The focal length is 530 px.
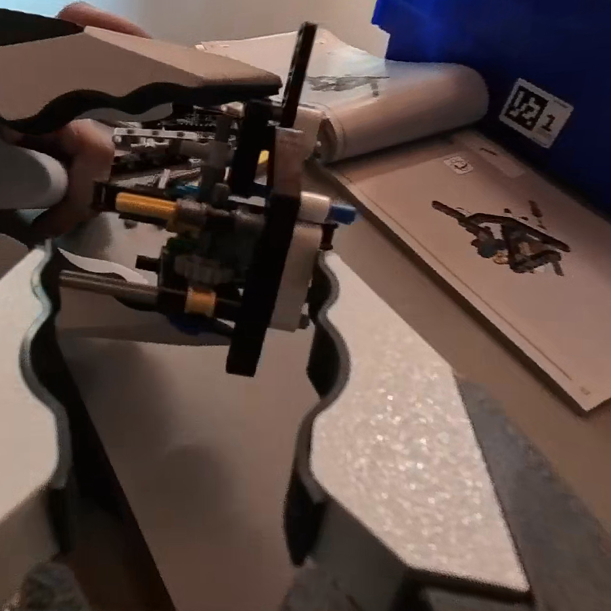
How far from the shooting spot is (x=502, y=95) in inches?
15.40

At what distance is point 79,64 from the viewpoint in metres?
0.15

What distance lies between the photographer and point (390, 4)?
0.42 meters

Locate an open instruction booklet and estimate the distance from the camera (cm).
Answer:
(513, 278), 31.0 cm

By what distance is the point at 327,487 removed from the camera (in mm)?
74

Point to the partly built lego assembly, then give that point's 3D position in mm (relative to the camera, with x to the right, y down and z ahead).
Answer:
(226, 224), at (-23, -21, 135)

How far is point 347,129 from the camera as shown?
32.8cm

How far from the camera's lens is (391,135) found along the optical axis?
0.35 m
